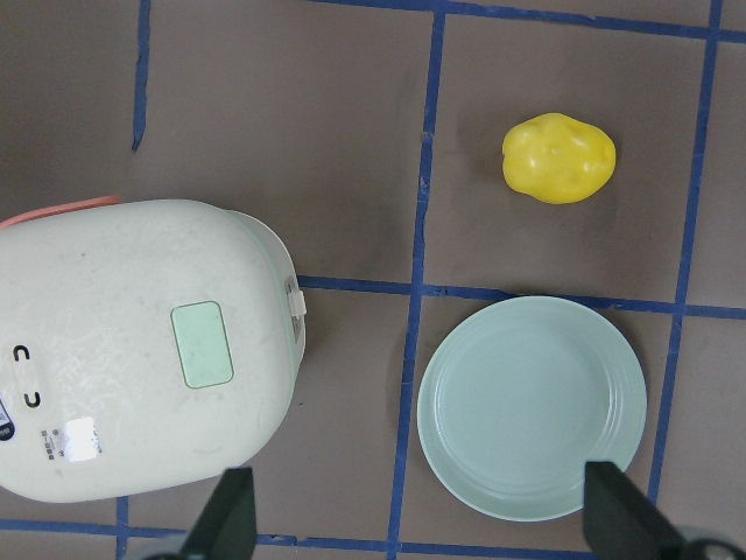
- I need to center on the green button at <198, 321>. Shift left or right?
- Left, judging by the image.
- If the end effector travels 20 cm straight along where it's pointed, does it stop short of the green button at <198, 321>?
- No.
